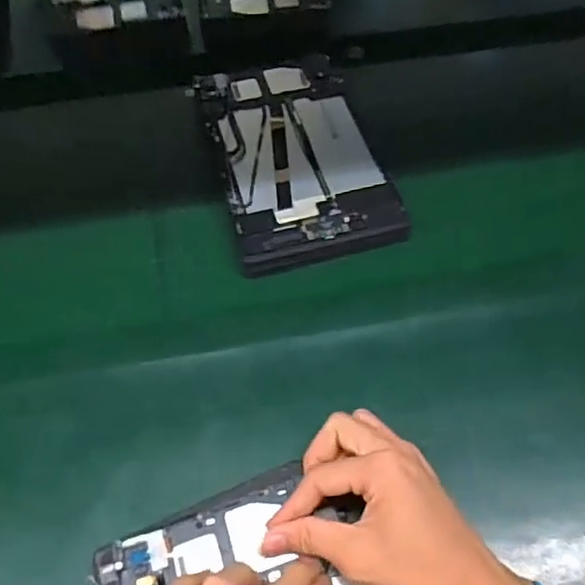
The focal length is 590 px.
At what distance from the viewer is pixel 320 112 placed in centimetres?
59.0

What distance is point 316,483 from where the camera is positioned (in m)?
0.365

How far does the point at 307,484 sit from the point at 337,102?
1.291 ft

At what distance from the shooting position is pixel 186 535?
0.388 metres

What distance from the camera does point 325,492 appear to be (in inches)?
14.27

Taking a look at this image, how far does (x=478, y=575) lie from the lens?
1.075 feet

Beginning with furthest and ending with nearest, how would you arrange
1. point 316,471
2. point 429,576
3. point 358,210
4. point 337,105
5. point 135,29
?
point 135,29
point 337,105
point 358,210
point 316,471
point 429,576

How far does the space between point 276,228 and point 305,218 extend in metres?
0.027

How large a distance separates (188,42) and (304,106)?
7.70 inches

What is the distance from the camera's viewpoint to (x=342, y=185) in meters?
0.541

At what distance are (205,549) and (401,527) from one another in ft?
0.429

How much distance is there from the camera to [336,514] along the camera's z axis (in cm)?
39.2

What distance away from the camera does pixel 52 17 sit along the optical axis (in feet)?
2.320

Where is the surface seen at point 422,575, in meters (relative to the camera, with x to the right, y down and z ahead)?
(0.073, 0.159, 0.331)

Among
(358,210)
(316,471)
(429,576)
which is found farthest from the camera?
(358,210)

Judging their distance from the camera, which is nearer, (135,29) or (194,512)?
(194,512)

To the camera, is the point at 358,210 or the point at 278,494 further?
the point at 358,210

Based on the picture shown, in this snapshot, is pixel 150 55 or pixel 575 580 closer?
pixel 575 580

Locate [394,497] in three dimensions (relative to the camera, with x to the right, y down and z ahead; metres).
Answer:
(0.059, 0.119, 0.343)

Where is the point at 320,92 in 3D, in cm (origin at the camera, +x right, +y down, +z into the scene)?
(2.9, -20.6, 61.0)

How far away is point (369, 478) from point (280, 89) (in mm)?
420

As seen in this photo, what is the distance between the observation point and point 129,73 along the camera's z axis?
694mm

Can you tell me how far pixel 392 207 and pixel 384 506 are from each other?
272 millimetres
